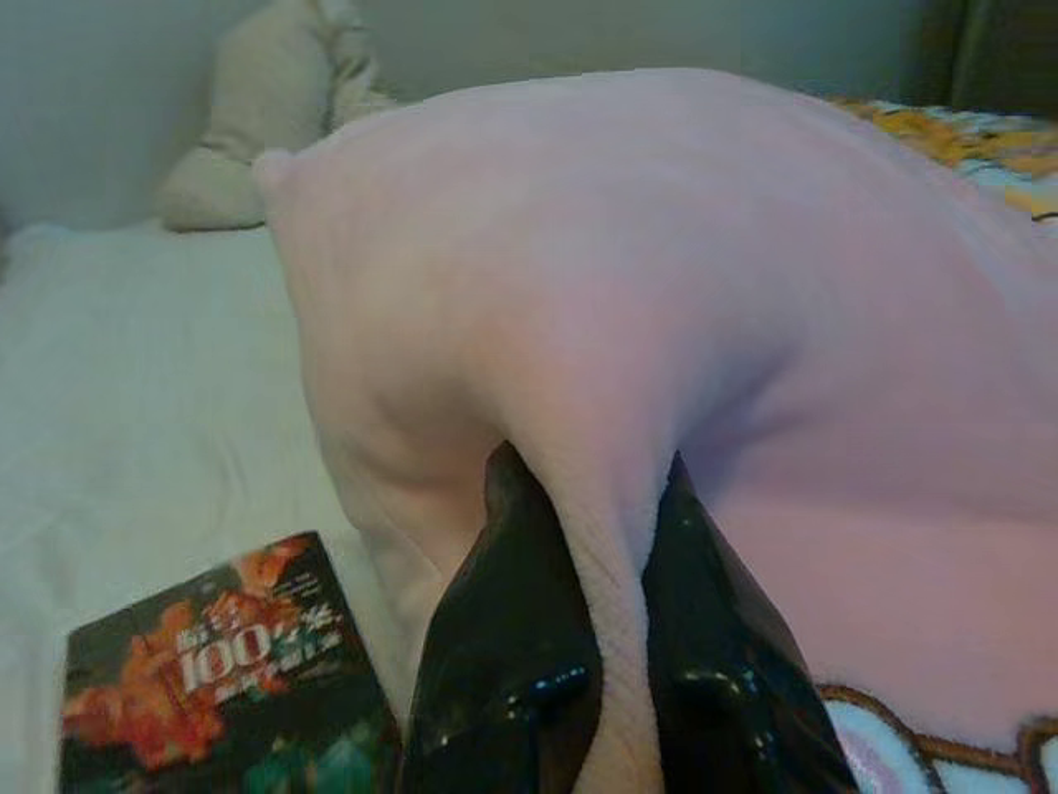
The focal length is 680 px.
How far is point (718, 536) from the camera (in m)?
0.067
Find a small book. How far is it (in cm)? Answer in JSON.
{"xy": [209, 688], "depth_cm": 34.6}
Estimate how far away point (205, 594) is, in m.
0.398
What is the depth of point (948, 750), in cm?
9.8
